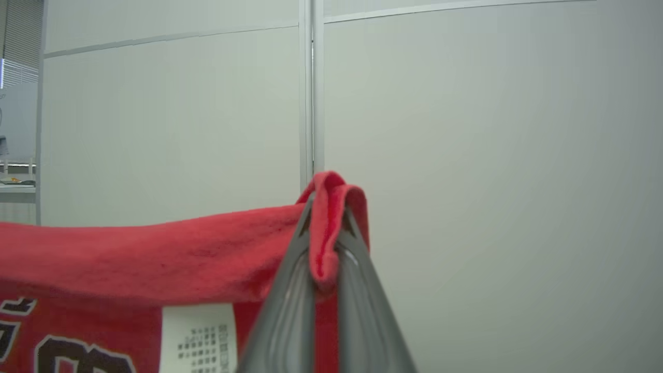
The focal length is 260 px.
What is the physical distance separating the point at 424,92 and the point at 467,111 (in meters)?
0.128

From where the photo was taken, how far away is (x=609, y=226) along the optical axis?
61.9 cm

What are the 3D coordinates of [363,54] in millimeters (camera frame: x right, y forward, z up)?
(99, 752, 383)

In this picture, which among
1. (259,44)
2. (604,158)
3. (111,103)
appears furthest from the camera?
(111,103)

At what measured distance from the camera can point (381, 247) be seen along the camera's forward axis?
72.5 cm

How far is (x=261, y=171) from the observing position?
0.802m

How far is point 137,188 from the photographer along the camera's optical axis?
0.876 m

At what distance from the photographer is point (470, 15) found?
2.282 ft

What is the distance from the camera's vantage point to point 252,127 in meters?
0.812

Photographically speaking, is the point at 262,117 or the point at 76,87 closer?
the point at 262,117

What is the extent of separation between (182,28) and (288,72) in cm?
43.6

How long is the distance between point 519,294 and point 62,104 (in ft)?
5.559

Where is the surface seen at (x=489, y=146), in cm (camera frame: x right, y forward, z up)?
(43.3, 68.0, 9.9)

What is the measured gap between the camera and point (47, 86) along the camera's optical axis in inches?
38.18

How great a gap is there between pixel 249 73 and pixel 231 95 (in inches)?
3.58

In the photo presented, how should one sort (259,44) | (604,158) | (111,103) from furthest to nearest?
1. (111,103)
2. (259,44)
3. (604,158)

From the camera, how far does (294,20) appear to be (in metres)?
0.797

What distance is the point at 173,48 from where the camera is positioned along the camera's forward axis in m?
0.870

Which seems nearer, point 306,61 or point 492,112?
point 492,112

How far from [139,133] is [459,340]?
3.979 ft

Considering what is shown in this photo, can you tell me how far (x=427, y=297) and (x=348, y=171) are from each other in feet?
1.368

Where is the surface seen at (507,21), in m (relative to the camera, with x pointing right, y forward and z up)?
(0.488, 0.677, 0.444)

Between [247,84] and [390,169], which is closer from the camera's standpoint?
[390,169]
